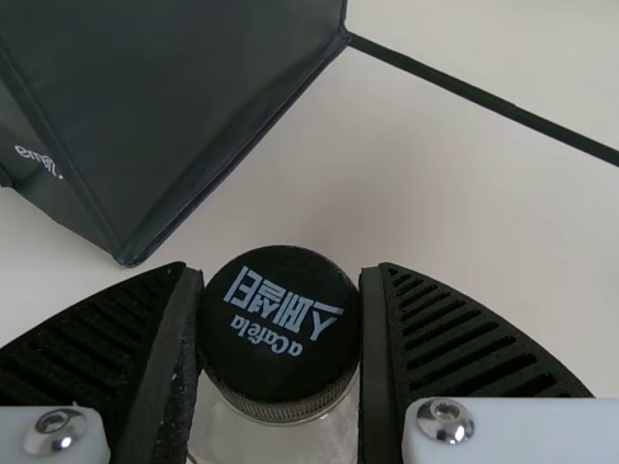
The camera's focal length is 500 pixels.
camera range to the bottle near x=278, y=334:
113 mm
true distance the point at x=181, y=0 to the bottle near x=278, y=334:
208 mm
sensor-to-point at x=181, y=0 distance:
253 mm
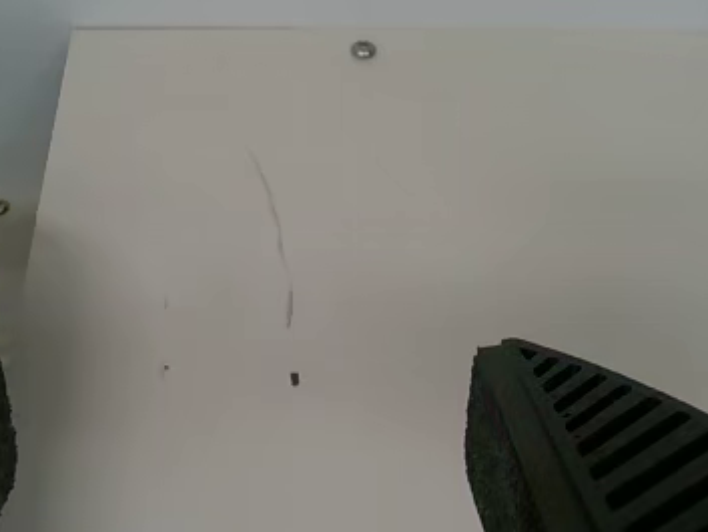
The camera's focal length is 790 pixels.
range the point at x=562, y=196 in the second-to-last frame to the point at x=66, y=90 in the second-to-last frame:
337 mm
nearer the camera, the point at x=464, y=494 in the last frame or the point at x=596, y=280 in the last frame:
The point at x=464, y=494 in the last frame
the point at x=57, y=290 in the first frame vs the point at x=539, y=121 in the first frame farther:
The point at x=539, y=121 in the first frame
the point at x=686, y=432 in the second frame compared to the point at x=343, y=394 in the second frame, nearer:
The point at x=686, y=432 in the second frame
